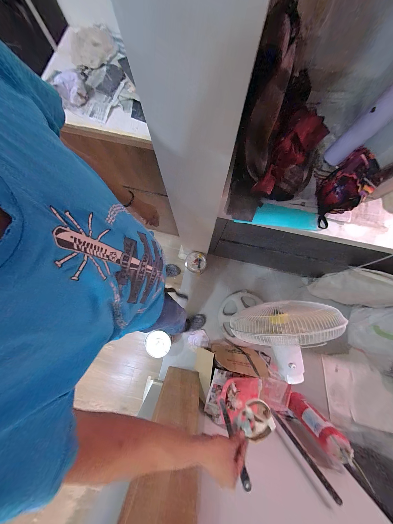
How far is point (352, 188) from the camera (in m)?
0.51
